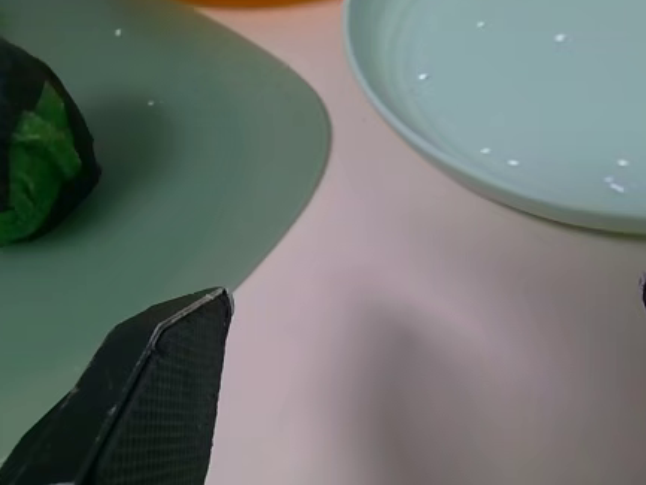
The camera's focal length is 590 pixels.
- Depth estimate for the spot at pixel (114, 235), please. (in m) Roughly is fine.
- Roughly 0.19 m
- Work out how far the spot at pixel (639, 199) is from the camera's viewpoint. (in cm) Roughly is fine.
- Roughly 16 cm
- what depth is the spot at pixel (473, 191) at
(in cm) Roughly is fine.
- Roughly 17 cm
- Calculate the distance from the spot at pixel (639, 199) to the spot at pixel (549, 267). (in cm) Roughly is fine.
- Roughly 3 cm
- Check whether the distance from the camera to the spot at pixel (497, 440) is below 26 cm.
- Yes
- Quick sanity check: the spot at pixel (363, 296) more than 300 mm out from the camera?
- No
